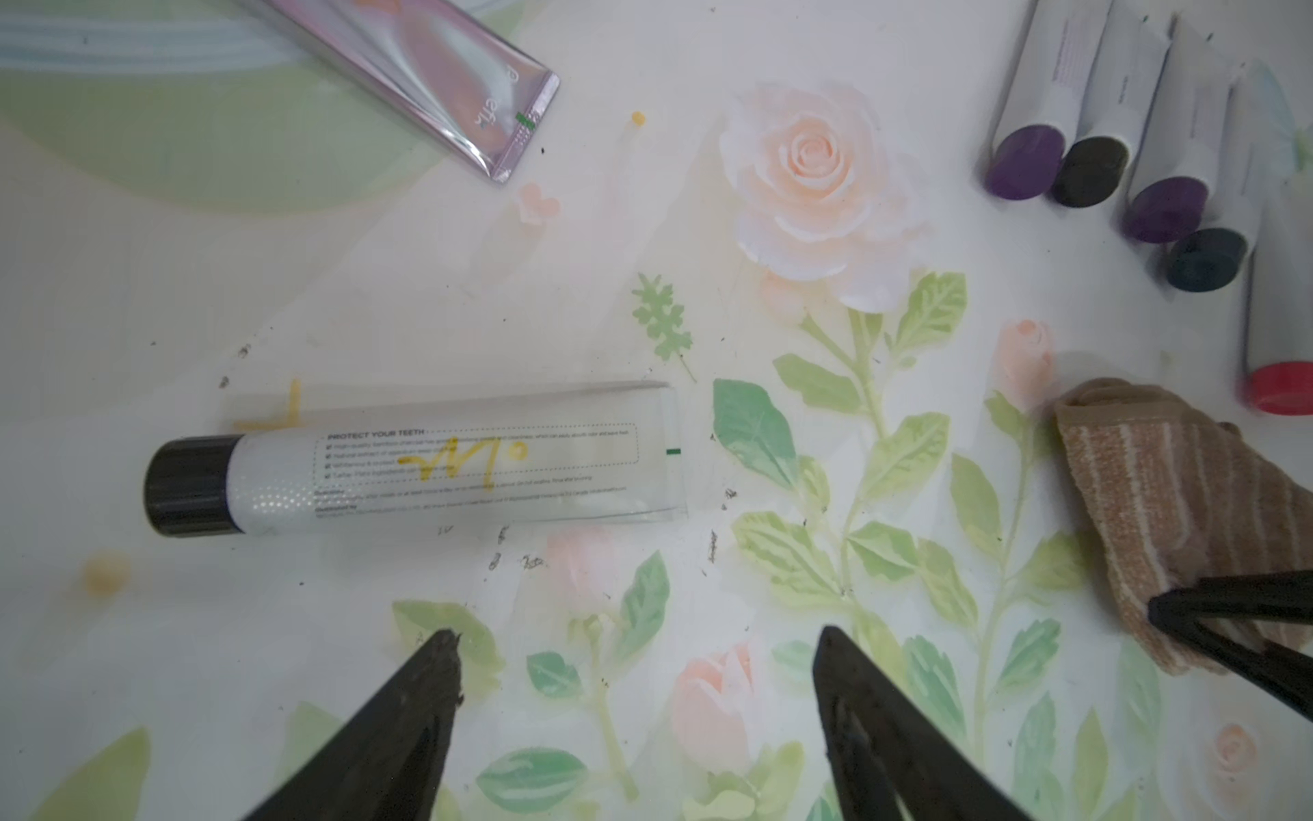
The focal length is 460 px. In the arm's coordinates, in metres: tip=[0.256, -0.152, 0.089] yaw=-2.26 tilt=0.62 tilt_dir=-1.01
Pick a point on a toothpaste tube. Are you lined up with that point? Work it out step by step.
Toothpaste tube: pixel (418, 465)
Going straight down, the gripper lands at: (599, 569)
Error right in the picture ≈ -0.059 m
Error up in the picture ≈ 0.037 m
Picture right, in the arm's axes = (cos(yaw), sin(yaw)) = (cos(-2.26), sin(-2.26)) = (-0.636, -0.772)
Picture up, in the arm's axes = (-sin(yaw), cos(yaw)) = (0.772, -0.636)
Move = error right × picture right + error up × picture up = -0.059 × (-0.636, -0.772) + 0.037 × (0.772, -0.636) = (0.066, 0.022) m
Goal = tip + move = (0.256, -0.152) + (0.066, 0.022) = (0.322, -0.130) m
Distance to move = √(0.066² + 0.022²) = 0.070 m
Lined up (within 0.02 m)? 0.070 ≥ 0.02, so no
